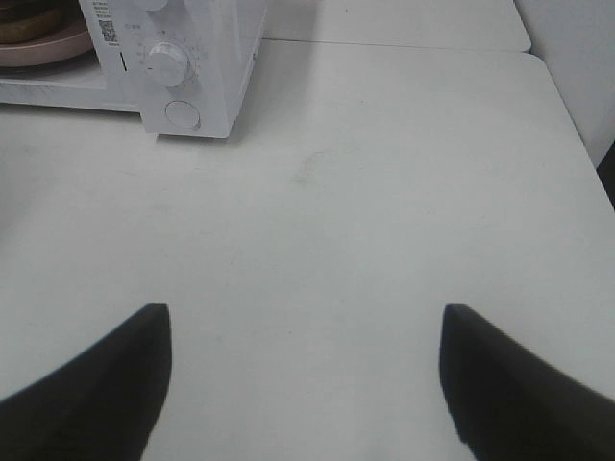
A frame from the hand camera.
### What vertical jog, in the tool frame, puts the fingertips in line with the microwave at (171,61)?
0.043 m up

### Give the distance from the end effector fingertips to the round button at (183,114).
0.427 m

### Please report the distance between the lens and the microwave.
0.441 m

### what sideways move puts the gripper in line with the microwave?
0.117 m to the left

